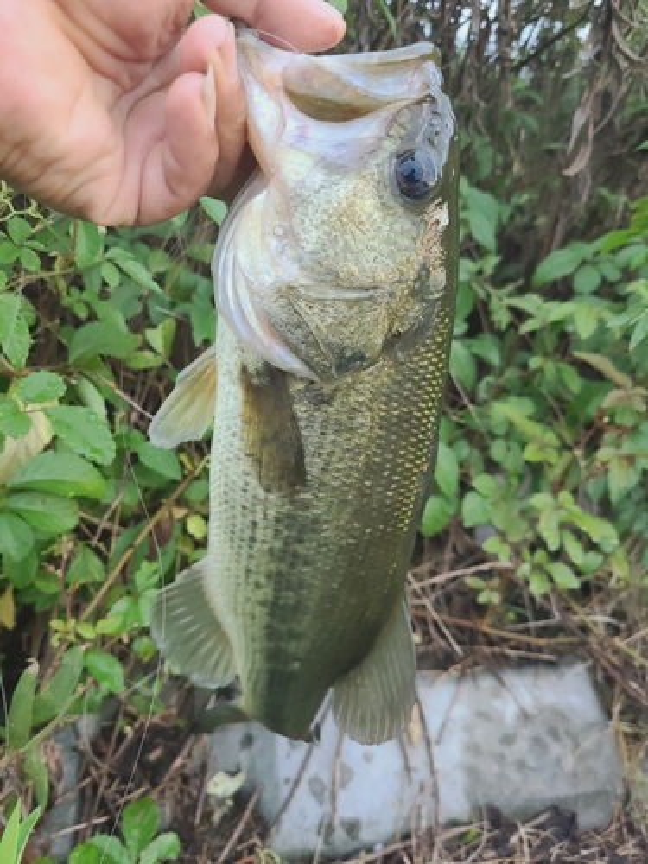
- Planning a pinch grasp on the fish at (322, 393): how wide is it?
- 88 millimeters.
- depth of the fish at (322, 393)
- 344 millimeters.
